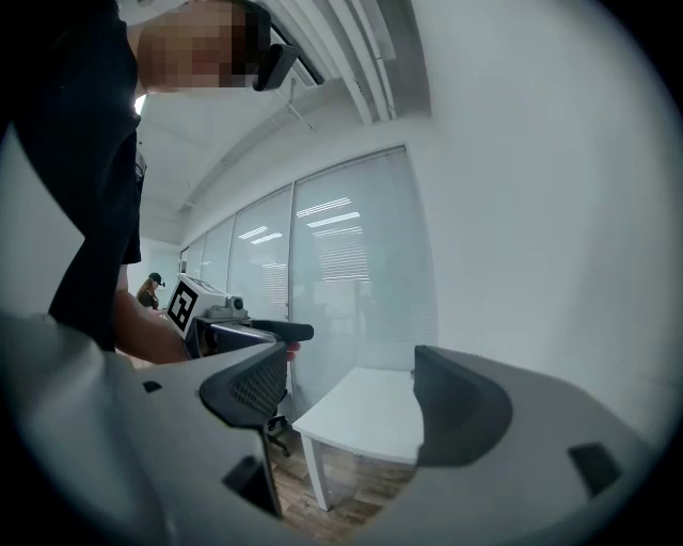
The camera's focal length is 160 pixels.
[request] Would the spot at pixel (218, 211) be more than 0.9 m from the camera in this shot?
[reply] yes
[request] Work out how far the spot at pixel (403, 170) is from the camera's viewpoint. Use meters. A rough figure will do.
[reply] approx. 0.91 m
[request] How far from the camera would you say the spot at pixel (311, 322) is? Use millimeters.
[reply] approx. 1106 mm
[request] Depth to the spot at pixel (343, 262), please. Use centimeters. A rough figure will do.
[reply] approx. 103 cm
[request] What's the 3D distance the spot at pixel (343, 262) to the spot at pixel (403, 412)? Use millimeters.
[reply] approx. 852 mm
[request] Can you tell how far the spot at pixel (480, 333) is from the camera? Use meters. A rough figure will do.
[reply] approx. 0.65 m
